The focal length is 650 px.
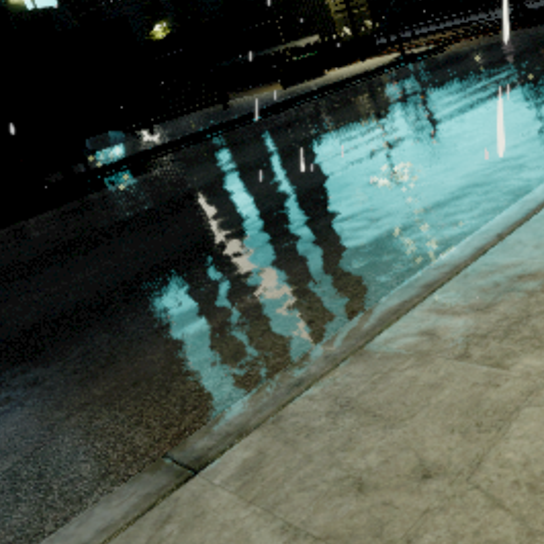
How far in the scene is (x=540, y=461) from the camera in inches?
98.6

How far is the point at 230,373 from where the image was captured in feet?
16.3

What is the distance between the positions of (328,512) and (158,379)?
278 cm

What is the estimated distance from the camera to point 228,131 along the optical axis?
2099 cm

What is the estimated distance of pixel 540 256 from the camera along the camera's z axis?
4249 mm

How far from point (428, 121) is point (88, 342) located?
7.91 metres

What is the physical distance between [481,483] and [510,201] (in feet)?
14.5

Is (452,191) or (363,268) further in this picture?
(452,191)

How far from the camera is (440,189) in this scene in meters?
7.57

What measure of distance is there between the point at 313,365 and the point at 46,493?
1.77m

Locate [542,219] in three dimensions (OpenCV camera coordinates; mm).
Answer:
(2145, -417, 4850)

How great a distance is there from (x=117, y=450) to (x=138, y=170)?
14576 millimetres

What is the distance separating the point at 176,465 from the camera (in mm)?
3520

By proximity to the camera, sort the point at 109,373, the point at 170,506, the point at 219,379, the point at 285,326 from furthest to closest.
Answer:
the point at 109,373 > the point at 285,326 > the point at 219,379 > the point at 170,506

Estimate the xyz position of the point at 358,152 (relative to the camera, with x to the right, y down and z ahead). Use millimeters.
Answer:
(1563, -2109, 11347)

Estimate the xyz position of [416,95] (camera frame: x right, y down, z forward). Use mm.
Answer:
(3698, -4533, 16165)

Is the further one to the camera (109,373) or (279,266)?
(279,266)

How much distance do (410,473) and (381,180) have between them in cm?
655

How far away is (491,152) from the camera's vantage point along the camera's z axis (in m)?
8.40

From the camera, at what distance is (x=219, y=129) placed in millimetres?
21287

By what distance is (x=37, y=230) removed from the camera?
552 inches

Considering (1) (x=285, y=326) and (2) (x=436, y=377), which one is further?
(1) (x=285, y=326)

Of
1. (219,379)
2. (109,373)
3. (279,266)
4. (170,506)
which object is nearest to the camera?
(170,506)
